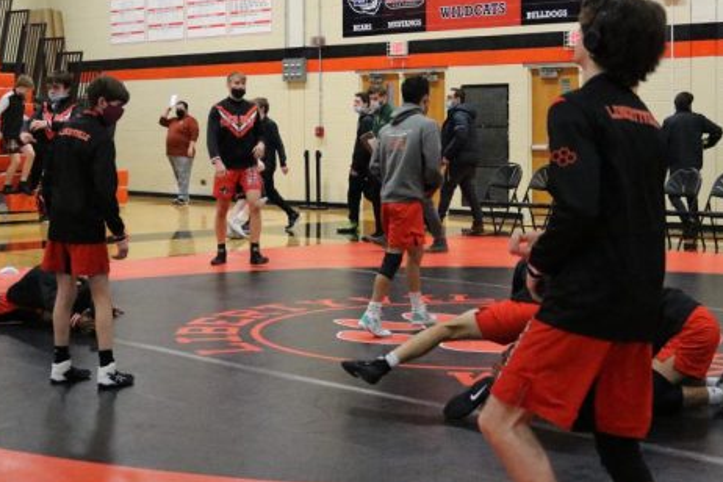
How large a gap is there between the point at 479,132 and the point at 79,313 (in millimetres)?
10669

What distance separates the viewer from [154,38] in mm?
23160

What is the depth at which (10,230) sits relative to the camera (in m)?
15.7

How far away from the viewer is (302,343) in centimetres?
801

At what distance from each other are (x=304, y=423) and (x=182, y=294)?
4407mm

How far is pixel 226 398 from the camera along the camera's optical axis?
645 centimetres

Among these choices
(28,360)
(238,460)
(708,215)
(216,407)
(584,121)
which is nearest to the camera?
(584,121)

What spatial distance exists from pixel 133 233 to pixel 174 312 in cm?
656

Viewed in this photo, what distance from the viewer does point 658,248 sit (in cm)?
353

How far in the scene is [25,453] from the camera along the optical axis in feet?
17.5

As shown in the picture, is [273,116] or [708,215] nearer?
[708,215]

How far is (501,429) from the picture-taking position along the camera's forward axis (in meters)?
3.53

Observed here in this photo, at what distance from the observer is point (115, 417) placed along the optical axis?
6.03 m

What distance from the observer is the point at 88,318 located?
8.32 metres

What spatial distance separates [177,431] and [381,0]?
14.3 m

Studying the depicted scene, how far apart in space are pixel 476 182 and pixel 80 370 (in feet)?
39.1

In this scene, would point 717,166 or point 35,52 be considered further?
point 35,52

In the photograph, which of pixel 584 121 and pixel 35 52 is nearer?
pixel 584 121

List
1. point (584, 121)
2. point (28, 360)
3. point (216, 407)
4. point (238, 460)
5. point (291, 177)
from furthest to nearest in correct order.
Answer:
point (291, 177)
point (28, 360)
point (216, 407)
point (238, 460)
point (584, 121)

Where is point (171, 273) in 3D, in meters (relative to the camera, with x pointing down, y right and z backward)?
(0.31, -1.83, -11.62)

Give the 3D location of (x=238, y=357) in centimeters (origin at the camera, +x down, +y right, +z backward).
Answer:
(72, -76, -753)

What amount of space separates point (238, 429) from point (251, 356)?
5.85 feet

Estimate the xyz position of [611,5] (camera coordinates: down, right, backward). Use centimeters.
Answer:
(-67, 71, -349)
